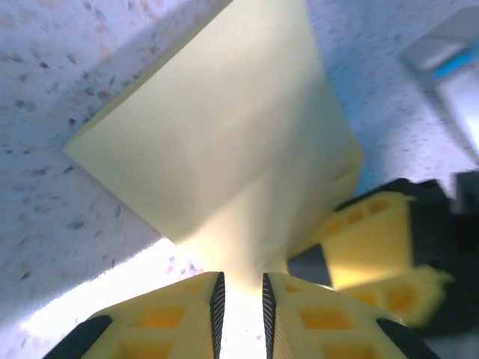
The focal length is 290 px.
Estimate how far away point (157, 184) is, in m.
0.101
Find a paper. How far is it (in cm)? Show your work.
Position in the image: (232, 149)
Edges: (155, 227), (323, 65)
Span in pixels = sqrt((323 - 155)^2 + (227 - 65)^2) = 233 px
True span: about 9.9 cm
Distance from the camera = focal length * true span / span in pixels = 290 * 9.9 / 233 = 12.3 cm
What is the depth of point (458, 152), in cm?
22.8
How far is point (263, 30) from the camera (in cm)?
10.9
